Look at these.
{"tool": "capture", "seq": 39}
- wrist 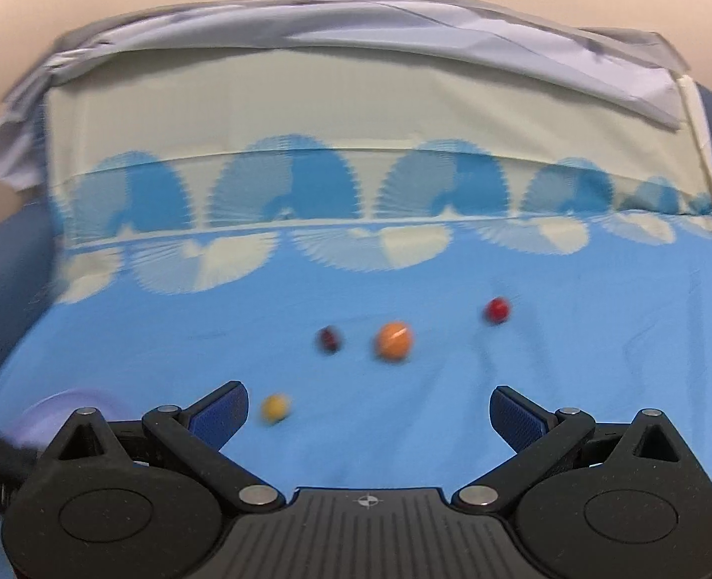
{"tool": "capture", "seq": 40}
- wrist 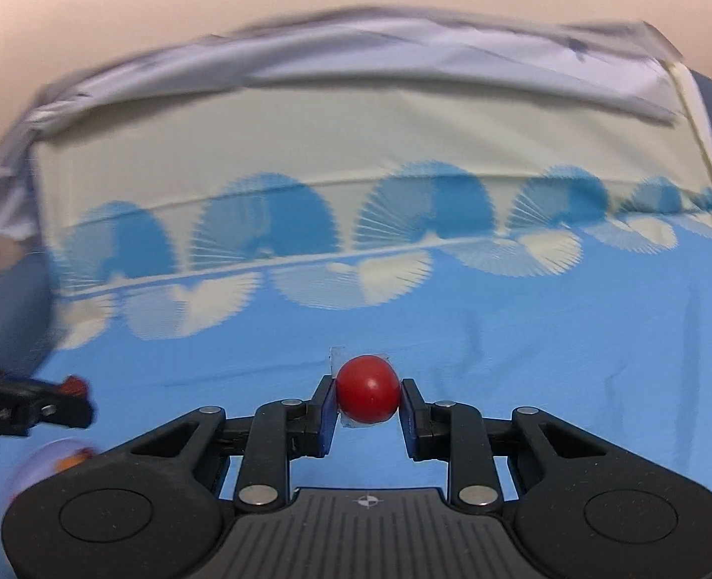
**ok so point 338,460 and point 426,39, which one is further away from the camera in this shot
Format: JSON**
{"result": "point 426,39"}

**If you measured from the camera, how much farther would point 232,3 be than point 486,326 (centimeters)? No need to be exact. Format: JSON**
{"result_cm": 13}

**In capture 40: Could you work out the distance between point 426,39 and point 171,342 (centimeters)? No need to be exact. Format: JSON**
{"result_cm": 68}

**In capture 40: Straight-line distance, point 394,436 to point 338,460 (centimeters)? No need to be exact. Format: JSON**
{"result_cm": 6}

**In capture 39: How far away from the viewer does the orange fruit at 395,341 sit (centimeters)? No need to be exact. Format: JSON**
{"result_cm": 38}

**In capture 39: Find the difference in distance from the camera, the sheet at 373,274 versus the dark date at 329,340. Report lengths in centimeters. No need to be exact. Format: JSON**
{"result_cm": 13}

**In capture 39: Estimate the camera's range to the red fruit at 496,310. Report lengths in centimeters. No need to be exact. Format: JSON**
{"result_cm": 43}

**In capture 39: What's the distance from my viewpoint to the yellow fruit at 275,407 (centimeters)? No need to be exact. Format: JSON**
{"result_cm": 33}

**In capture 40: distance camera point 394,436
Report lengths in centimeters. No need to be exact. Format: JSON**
{"result_cm": 34}

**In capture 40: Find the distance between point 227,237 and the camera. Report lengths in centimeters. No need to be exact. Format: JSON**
{"result_cm": 65}

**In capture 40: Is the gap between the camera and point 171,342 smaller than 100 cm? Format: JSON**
{"result": true}

